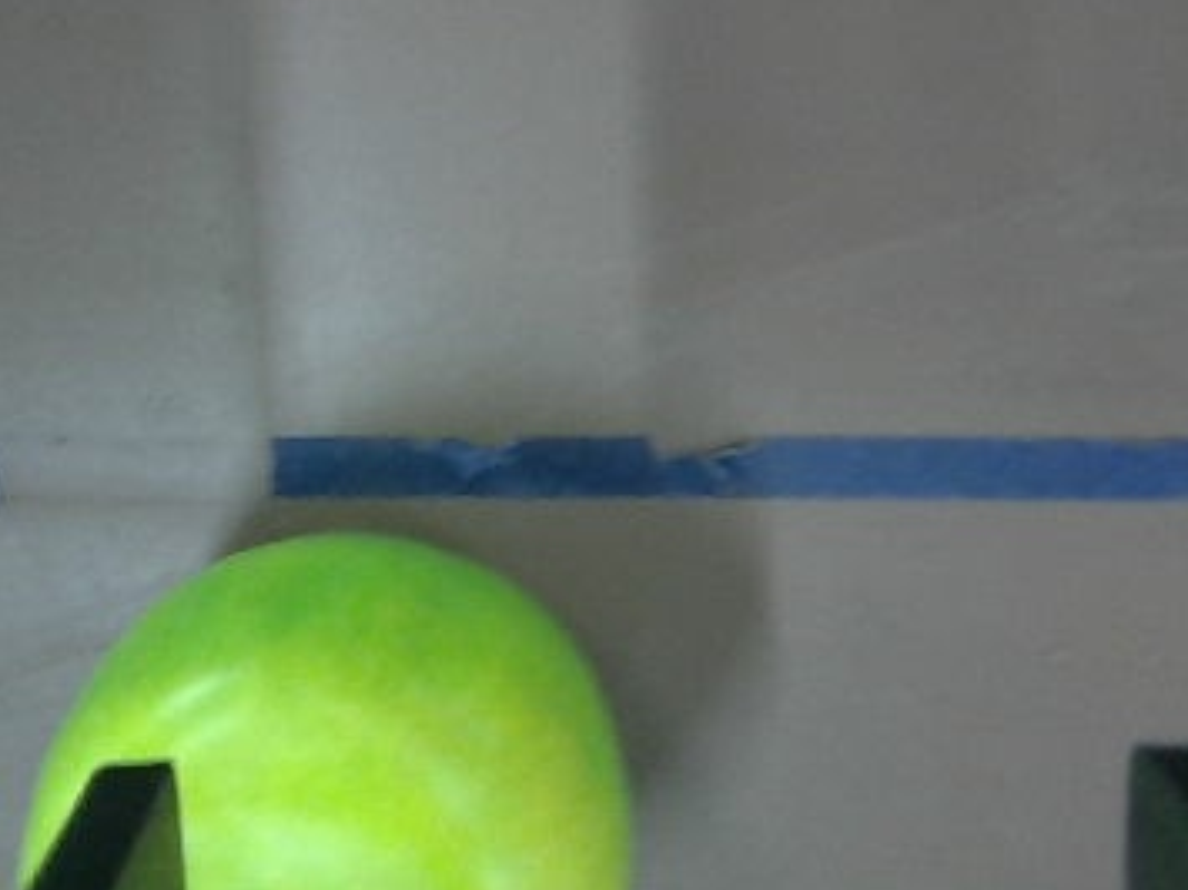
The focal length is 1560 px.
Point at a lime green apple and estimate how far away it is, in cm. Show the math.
Location: (383, 731)
Edges: (41, 781), (624, 781)
Apparent size = 624 - 41 = 583 px
Real size ≈ 7.8 cm
Distance = focal length × real size / apparent size = 1560 × 7.8 / 583 = 20.9 cm
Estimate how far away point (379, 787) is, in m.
0.187
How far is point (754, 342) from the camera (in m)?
0.231
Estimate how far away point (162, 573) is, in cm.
24.9
